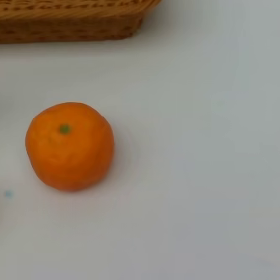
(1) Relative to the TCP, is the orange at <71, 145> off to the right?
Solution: No.
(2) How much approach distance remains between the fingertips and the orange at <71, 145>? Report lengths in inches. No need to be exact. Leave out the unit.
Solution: 10
